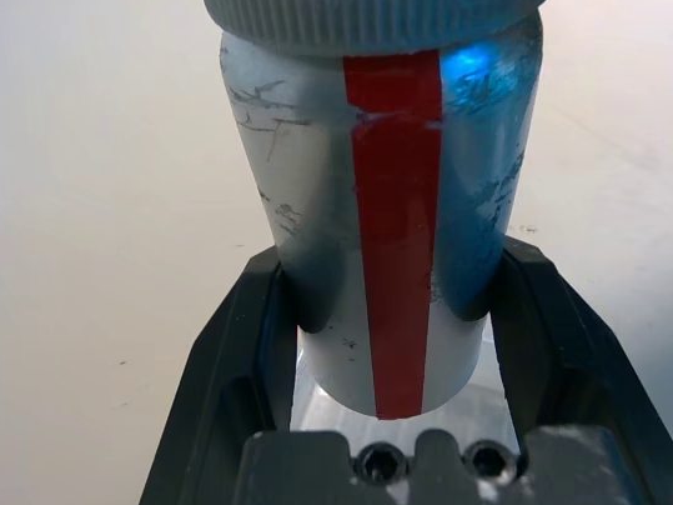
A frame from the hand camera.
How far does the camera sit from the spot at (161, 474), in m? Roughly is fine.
Looks like 0.08 metres.
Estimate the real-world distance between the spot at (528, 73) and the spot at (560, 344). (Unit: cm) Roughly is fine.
Around 5 centimetres, point to point.
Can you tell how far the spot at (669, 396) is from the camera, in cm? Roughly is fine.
Close to 20 centimetres.
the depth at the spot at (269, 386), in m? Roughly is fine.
Maybe 0.09 metres.
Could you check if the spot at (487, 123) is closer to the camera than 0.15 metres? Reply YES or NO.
YES
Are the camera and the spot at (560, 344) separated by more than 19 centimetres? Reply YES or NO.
NO
